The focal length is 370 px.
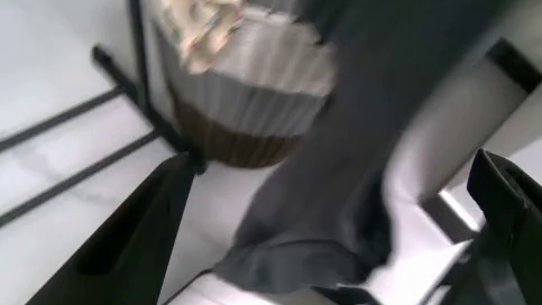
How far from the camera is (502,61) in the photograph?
4.260 ft

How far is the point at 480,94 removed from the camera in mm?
1245

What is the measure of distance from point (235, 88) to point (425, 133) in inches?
27.76

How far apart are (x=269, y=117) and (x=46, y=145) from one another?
1.637ft

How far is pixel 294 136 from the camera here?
766mm

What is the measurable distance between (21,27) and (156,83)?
384 millimetres

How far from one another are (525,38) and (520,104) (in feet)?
0.745

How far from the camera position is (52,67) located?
917 mm

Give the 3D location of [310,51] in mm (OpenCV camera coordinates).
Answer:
(61, -152, 550)

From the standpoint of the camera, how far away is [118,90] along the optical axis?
0.915 m

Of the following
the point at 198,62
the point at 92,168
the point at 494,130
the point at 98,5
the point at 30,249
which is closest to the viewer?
the point at 198,62

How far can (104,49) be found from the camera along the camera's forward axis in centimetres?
94.0

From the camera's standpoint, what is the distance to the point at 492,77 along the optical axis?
50.81 inches

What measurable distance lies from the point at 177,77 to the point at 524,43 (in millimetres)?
1202

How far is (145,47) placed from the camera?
28.27 inches

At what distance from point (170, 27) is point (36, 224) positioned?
1.645ft

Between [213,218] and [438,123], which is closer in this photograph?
[213,218]

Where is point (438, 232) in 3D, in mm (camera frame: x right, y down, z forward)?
(458, 219, 943)

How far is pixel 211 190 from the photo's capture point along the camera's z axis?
2.835 ft

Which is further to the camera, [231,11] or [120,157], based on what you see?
[120,157]

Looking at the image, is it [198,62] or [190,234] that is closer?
[198,62]

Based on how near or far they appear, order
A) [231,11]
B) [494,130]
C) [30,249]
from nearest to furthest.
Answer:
1. [231,11]
2. [30,249]
3. [494,130]

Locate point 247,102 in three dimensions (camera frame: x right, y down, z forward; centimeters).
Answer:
(-3.9, -8.8, 66.2)
